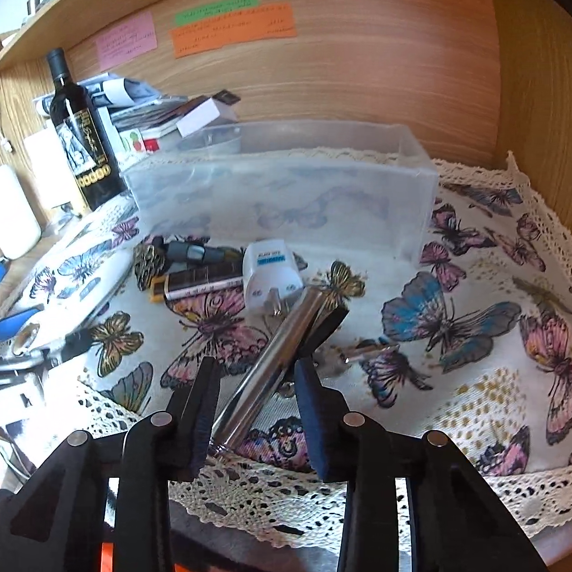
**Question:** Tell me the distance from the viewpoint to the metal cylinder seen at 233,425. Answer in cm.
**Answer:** About 11.3 centimeters from the camera.

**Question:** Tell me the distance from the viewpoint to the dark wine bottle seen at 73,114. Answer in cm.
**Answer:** About 26.6 centimeters from the camera.

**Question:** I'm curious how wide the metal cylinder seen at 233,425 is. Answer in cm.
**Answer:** Around 1.5 centimeters across.

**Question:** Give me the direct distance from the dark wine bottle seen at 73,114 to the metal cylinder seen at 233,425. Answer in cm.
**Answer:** Around 42.4 centimeters.

